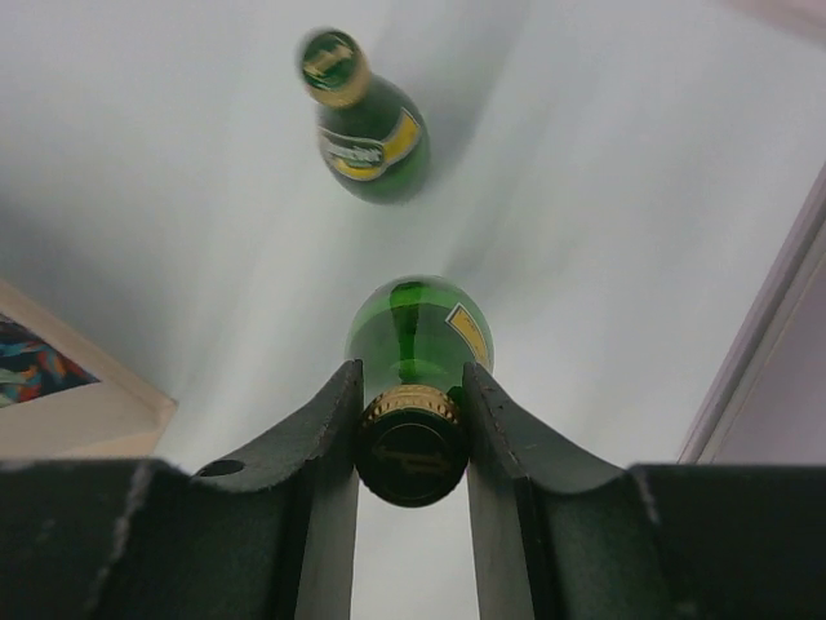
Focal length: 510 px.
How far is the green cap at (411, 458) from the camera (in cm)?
12.2
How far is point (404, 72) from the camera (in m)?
0.385
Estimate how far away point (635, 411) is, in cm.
38.5
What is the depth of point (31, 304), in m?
0.415
